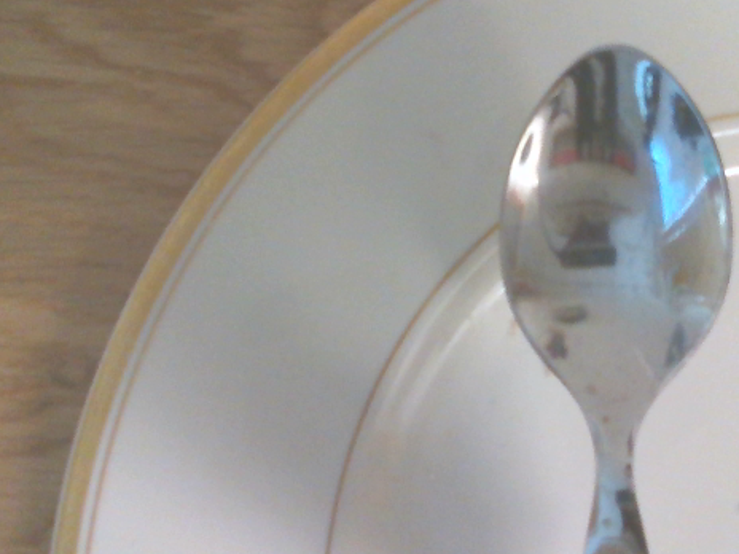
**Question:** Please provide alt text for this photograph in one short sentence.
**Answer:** A shiny metal spoon rests on a white plate with gold trim on a wooden surface.

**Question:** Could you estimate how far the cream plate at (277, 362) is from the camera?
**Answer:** About 16.9 cm

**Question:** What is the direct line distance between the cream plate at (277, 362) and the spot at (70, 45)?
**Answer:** About 7.3 cm

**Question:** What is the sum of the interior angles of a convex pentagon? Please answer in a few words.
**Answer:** 540 degrees

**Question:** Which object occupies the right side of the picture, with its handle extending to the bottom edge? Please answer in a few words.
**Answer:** A shiny metal spoon

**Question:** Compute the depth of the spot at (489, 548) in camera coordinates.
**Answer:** About 17.2 cm

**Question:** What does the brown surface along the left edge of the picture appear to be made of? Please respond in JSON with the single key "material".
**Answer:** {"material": "wood"}

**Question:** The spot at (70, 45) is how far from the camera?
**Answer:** About 18.5 cm

